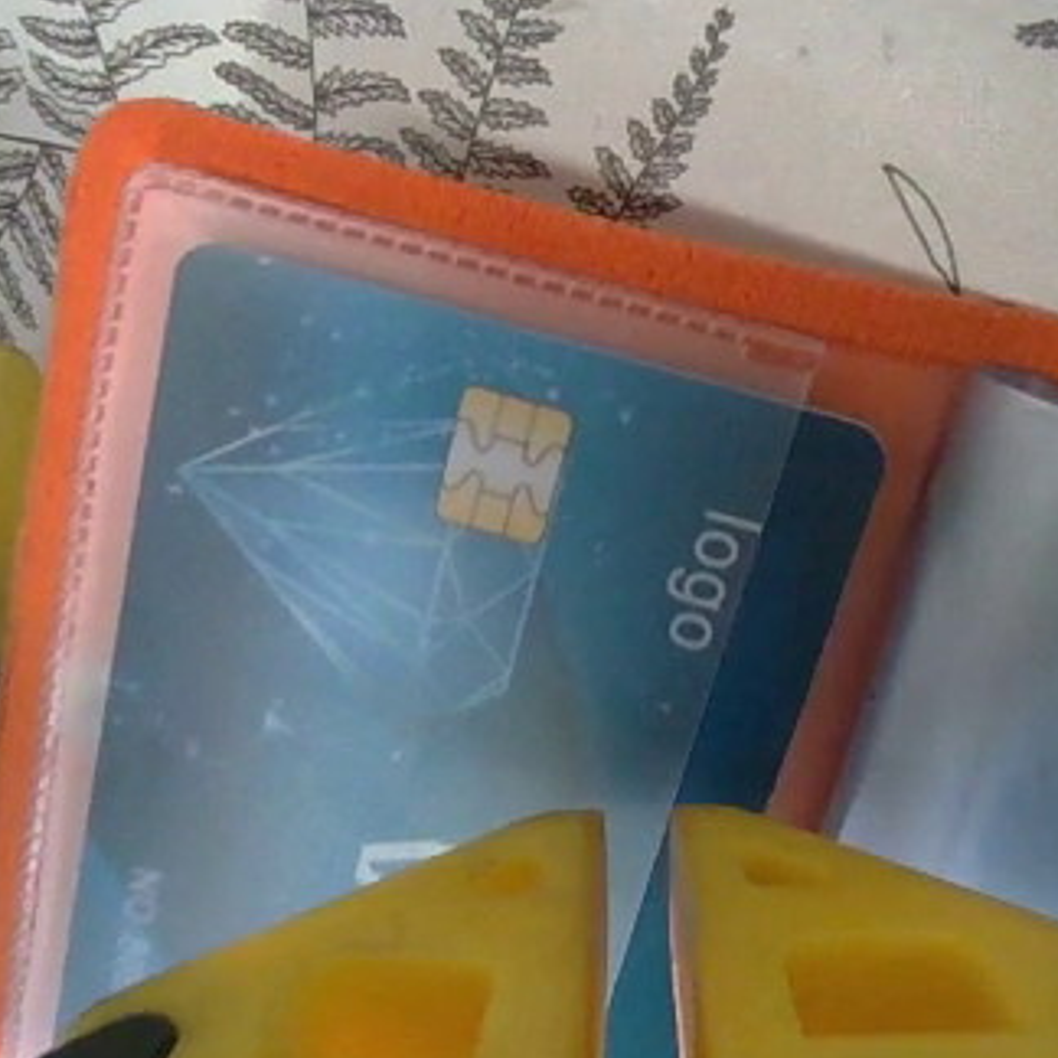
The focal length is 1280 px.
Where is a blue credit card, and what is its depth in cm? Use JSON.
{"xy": [442, 556], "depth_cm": 9.9}
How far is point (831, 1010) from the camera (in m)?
0.072
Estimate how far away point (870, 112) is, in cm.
10.3
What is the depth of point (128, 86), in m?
0.137
